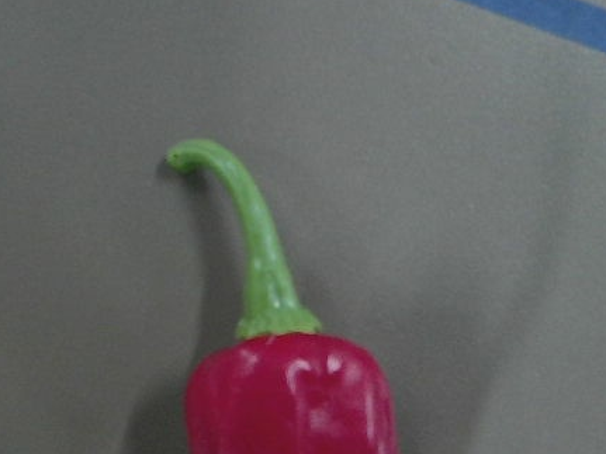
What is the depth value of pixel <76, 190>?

15.3cm.

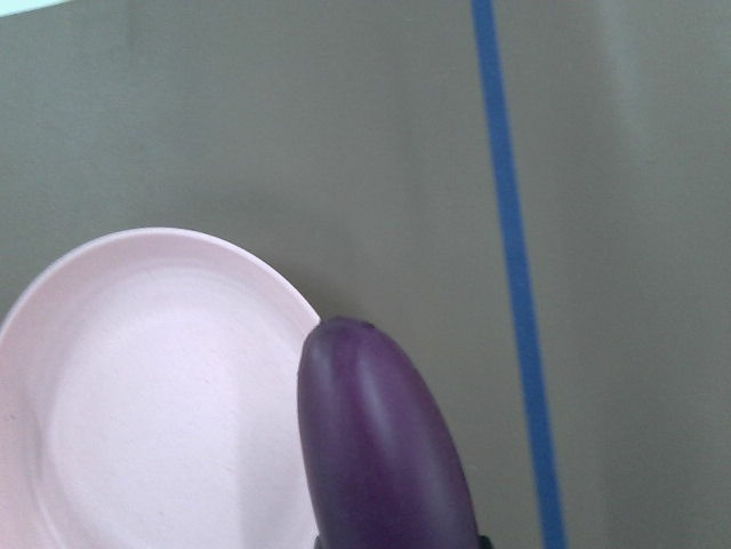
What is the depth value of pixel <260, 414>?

25.8cm.

